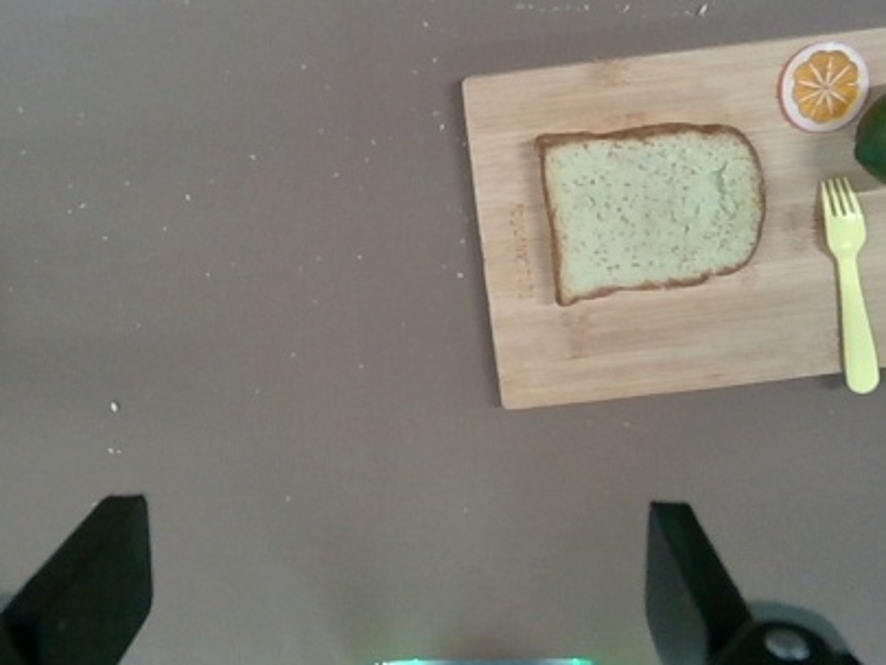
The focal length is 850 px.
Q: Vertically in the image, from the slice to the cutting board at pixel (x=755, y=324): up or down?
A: down
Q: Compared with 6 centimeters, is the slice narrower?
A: no
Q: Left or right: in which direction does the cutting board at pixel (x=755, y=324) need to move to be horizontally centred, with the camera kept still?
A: left
